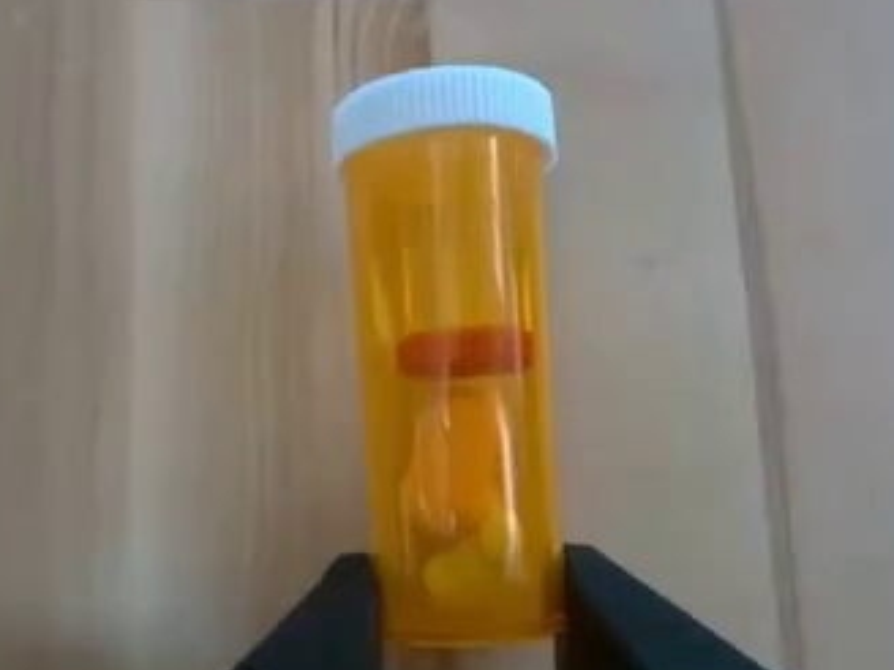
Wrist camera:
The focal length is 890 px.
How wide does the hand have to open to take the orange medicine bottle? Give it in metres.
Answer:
0.021 m
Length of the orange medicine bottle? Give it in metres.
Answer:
0.064 m
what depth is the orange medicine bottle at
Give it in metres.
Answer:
0.096 m
